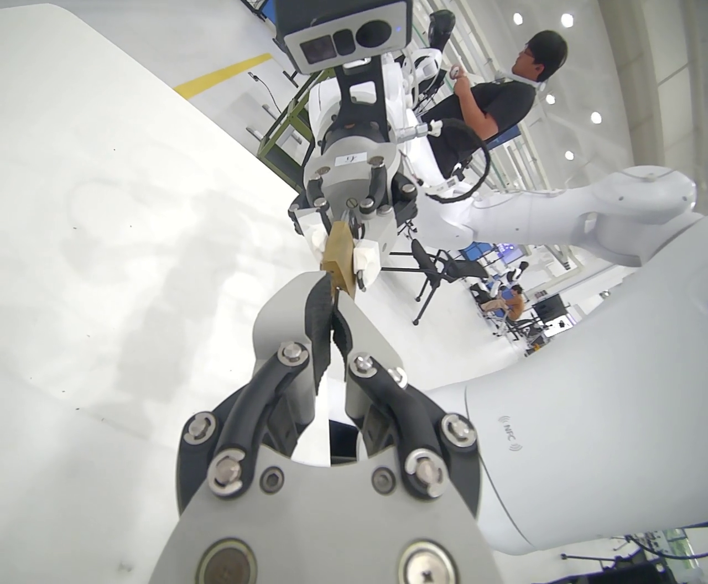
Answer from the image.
Measured from the camera, the point at 602,122 is 148.6 inches away.
The camera sees the point at 68,90 at a depth of 11.3 inches.
The nearer to the camera, of the point at 151,250 and the point at 124,295, is the point at 124,295.
The camera sees the point at 351,355 at a depth of 3.7 inches.
The camera sees the point at 485,322 at a depth of 181.6 inches.
From the viewpoint of this photo, the point at 216,26 is 102.7 inches away.
